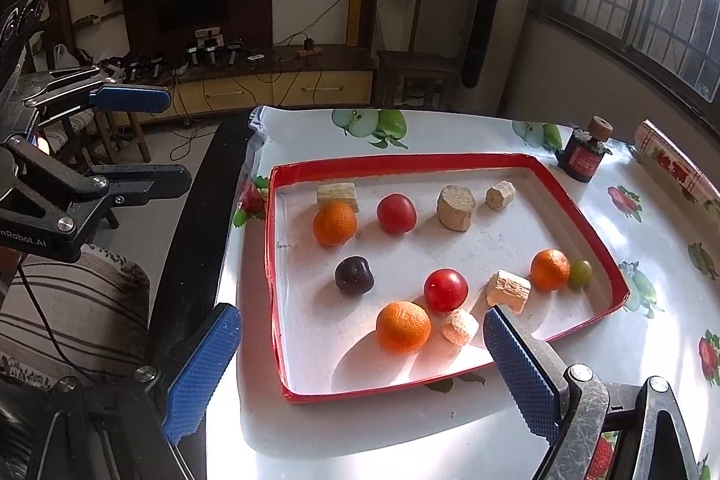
> If the aim is to nudge the dark plum so it ends up further from the green grape @ (580, 272), should the gripper contact the dark plum on its right or left side from the camera's perspective?
Right
> If the robot grabbed at the view's centre and missed the green grape @ (580, 272), which way should the next attempt move, right or left?
Right
> To drag a cursor across this photo from the cork lid to the dark plum, which way would you move the mouse, right or left?
Left
> Turn this picture through a half turn: is the cork lid then on the left or right of it?
Left
